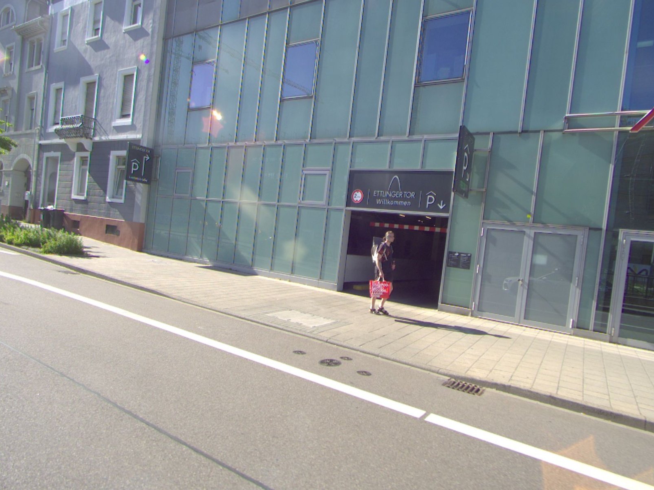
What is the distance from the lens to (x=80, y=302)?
24.7 feet

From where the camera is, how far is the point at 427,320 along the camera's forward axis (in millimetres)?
9441

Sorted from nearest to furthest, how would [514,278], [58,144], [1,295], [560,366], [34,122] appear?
[560,366] → [1,295] → [514,278] → [58,144] → [34,122]

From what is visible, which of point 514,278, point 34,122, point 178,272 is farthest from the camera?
point 34,122

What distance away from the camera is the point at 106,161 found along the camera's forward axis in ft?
65.3

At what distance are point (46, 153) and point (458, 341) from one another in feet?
82.1

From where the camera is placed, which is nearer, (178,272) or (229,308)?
(229,308)

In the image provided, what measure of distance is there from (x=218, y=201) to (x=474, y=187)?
378 inches

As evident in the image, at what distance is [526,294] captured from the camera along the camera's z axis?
9618 mm

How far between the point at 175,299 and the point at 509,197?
8.35m

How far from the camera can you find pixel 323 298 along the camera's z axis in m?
11.1

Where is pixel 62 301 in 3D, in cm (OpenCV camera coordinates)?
(-476, 100, 743)

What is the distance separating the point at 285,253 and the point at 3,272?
24.3 ft

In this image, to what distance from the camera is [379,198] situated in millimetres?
11925

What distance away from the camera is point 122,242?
1883 centimetres

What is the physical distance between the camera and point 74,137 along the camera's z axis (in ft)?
67.2

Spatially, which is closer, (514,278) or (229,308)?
(229,308)

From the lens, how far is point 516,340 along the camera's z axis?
8084 mm

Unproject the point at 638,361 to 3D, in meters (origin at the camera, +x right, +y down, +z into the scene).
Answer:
(5.77, 2.08, 7.21)

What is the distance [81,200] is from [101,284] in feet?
43.5

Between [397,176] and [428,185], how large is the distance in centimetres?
102

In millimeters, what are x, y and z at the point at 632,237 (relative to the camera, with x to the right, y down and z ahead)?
(6630, -169, 8538)
